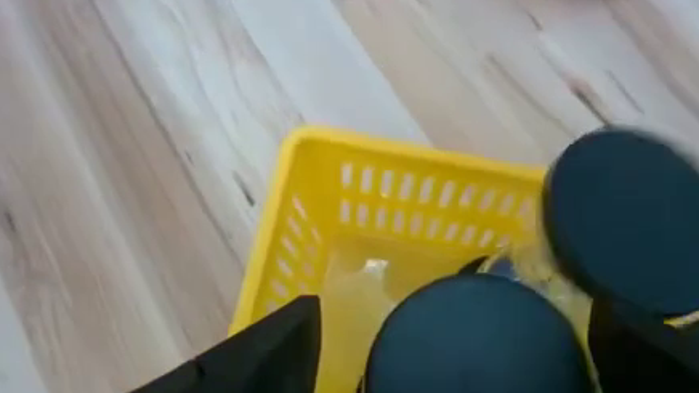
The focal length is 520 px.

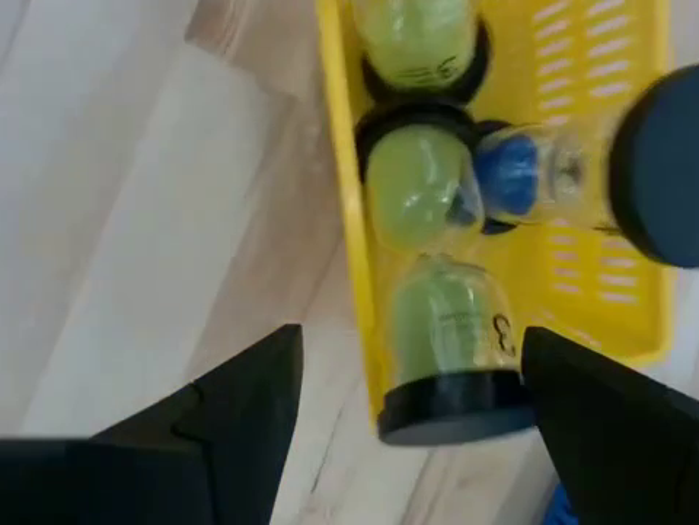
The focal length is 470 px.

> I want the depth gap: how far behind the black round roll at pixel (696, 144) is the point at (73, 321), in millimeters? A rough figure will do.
Relative to the black round roll at pixel (696, 144), the point at (73, 321) is further back by 67mm.
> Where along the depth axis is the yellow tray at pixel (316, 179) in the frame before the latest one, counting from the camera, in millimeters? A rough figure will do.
From where the picture was taken, the yellow tray at pixel (316, 179) in the frame before the latest one is about 180mm away.
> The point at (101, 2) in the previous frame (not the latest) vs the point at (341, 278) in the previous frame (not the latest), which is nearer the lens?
Between the point at (101, 2) in the previous frame (not the latest) and the point at (341, 278) in the previous frame (not the latest), the one closer to the camera is the point at (341, 278) in the previous frame (not the latest).
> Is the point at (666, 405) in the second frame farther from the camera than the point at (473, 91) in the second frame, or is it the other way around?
From the camera's viewpoint, the farther of the point at (666, 405) in the second frame and the point at (473, 91) in the second frame is the point at (473, 91) in the second frame.
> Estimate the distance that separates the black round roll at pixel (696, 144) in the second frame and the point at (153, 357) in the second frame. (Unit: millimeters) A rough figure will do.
The real-world distance between the black round roll at pixel (696, 144) in the second frame and the point at (153, 357) in the second frame is approximately 177mm.
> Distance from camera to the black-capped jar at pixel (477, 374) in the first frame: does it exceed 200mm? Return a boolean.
False
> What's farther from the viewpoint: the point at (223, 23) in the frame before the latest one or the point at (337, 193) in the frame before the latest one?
Ranking the point at (223, 23) in the frame before the latest one and the point at (337, 193) in the frame before the latest one by depth, the farther comes out as the point at (223, 23) in the frame before the latest one.
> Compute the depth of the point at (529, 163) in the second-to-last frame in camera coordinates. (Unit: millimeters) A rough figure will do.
The depth of the point at (529, 163) in the second-to-last frame is 231mm.
